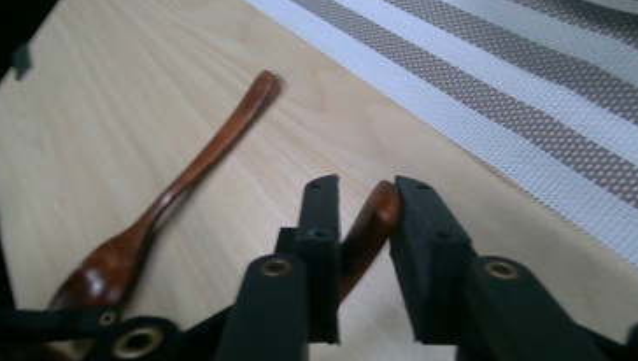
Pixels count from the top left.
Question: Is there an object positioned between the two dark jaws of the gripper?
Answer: Yes, a brown, glossy object is positioned between the jaws.

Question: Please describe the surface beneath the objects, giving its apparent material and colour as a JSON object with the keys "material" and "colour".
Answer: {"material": "wood or wood-effect", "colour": "light beige"}

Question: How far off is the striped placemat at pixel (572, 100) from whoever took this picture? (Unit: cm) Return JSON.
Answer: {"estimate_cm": 13.1}

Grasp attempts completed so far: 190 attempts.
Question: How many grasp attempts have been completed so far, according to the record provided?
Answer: According to the record, 190 attempts have been completed so far.

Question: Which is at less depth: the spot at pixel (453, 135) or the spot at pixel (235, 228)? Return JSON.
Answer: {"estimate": "spot at pixel (453, 135)"}

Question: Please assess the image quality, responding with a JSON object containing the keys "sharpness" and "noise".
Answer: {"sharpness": "somewhat soft", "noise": "some visible grain"}

